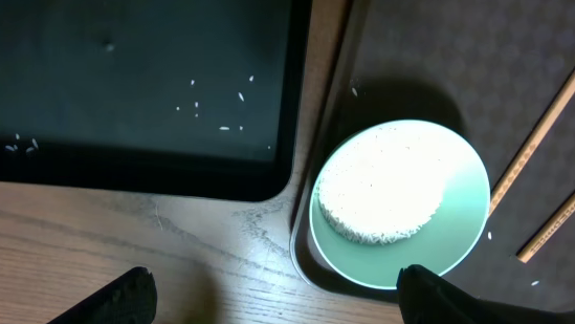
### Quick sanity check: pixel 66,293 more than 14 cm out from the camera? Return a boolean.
true

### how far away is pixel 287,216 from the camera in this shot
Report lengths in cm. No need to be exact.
28 cm.

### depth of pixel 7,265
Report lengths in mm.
I'd estimate 273 mm.

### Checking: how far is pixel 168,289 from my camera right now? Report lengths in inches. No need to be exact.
Maybe 11 in.

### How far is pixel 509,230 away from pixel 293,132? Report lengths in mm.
Around 202 mm, point to point.

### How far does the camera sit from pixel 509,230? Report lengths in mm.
Estimated at 287 mm.

